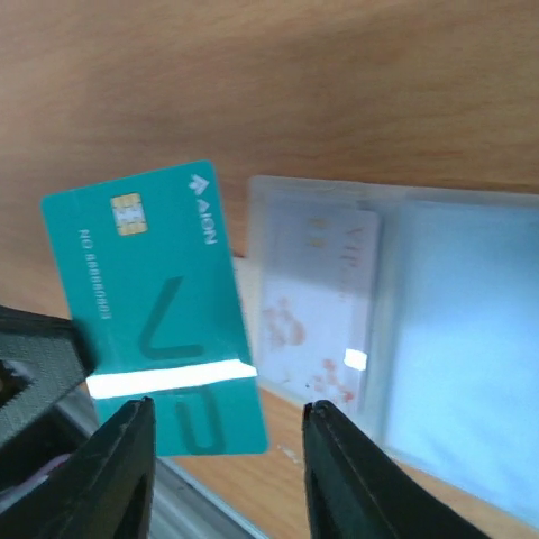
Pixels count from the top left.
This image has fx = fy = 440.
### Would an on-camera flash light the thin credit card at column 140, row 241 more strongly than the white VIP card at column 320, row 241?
Yes.

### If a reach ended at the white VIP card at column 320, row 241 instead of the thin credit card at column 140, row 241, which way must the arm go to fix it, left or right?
Left.

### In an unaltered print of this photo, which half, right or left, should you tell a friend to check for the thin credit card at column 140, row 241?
Left.

